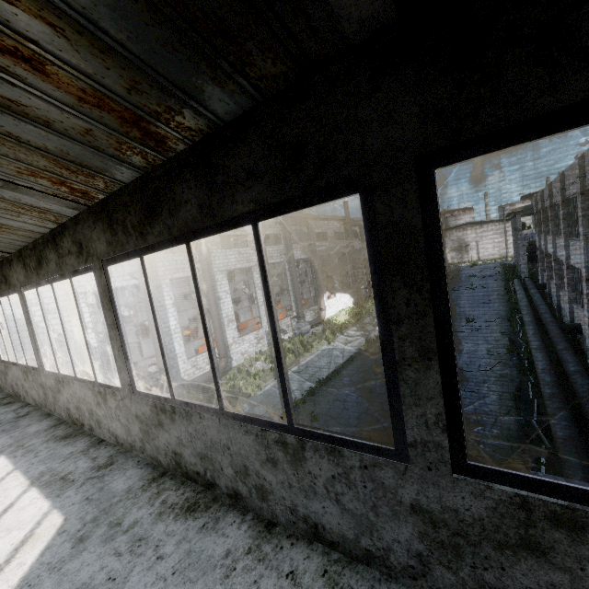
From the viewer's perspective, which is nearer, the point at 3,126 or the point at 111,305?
the point at 3,126

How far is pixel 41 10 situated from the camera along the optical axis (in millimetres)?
1231

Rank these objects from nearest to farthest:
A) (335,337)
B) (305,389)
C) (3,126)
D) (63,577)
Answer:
1. (3,126)
2. (63,577)
3. (305,389)
4. (335,337)

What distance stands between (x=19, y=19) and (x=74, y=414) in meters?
5.11

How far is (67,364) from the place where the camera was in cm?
1332

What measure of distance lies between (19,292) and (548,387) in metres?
14.1

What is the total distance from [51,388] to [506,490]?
253 inches

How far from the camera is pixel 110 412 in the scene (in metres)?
3.78

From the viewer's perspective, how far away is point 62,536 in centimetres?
253

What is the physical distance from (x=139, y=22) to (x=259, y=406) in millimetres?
14865

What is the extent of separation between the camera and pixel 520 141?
3.62 feet

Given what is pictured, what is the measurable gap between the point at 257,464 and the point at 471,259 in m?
74.4

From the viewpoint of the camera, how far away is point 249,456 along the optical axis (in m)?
2.33

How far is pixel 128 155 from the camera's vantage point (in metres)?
2.23

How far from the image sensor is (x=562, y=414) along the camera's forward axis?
8156mm

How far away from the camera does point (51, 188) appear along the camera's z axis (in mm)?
2732

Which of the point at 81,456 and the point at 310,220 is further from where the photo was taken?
the point at 310,220

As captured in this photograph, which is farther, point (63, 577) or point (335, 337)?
point (335, 337)

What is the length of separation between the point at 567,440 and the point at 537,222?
26.4 m

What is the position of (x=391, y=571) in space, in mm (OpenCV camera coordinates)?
(584, 1669, 1771)

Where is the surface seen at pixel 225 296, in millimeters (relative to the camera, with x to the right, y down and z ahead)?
(-4922, 165, 21141)

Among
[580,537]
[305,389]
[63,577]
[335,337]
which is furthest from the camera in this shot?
[335,337]

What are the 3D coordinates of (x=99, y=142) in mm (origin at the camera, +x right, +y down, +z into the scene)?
(-1370, -1072, 2072)
